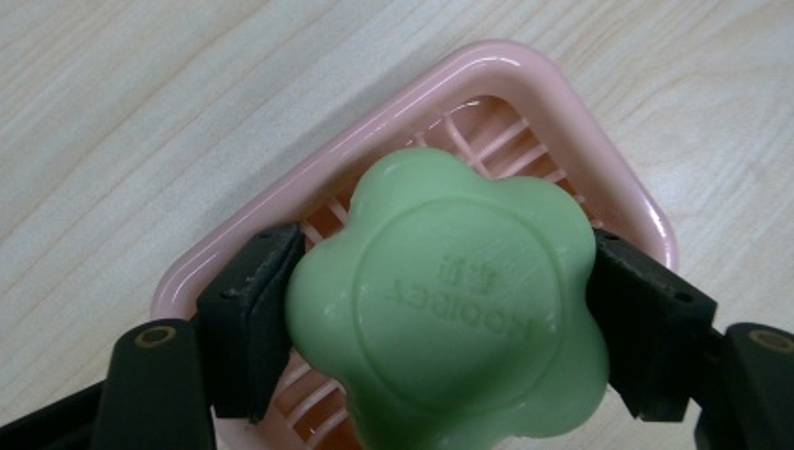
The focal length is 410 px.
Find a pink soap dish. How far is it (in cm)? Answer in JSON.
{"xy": [491, 107], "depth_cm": 11.8}
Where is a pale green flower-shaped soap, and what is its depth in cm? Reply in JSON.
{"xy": [439, 317], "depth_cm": 7.3}
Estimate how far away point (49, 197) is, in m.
0.128
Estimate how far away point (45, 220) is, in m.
0.128
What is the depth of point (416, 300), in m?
0.073
